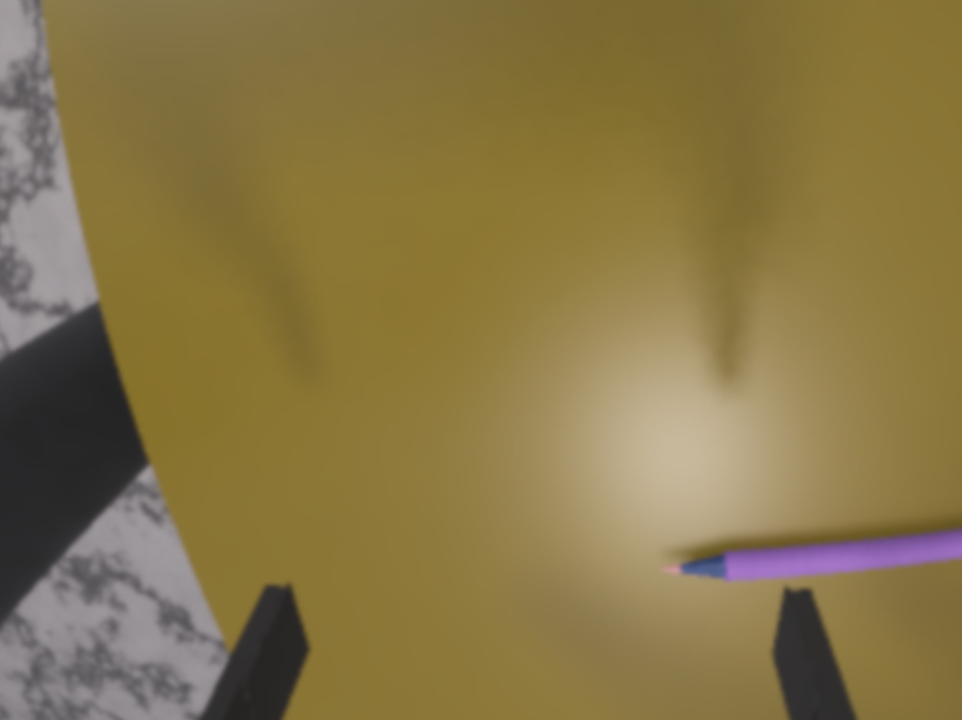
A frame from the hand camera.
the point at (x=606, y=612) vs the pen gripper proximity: the point at (x=606, y=612)
